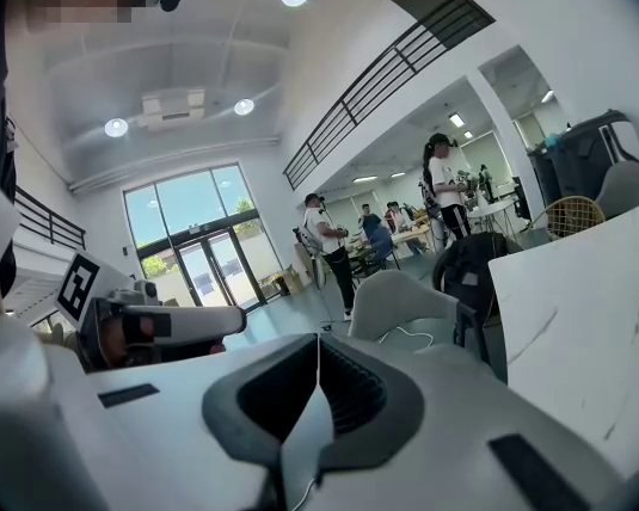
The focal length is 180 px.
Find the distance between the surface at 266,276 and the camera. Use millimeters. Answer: about 4831 mm
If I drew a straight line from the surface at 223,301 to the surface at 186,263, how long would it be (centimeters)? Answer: about 135.3 cm
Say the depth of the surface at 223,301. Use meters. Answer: about 4.286 m
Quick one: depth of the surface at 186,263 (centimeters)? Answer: about 396.3 cm
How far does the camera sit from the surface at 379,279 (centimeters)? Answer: about 80.7 cm
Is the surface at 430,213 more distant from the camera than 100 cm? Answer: yes
